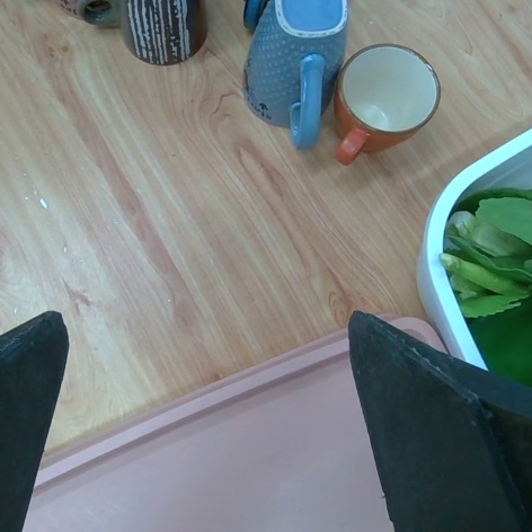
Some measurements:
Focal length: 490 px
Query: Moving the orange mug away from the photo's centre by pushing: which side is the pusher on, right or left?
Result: Left.
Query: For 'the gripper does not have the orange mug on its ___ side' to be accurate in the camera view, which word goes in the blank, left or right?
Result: Left.
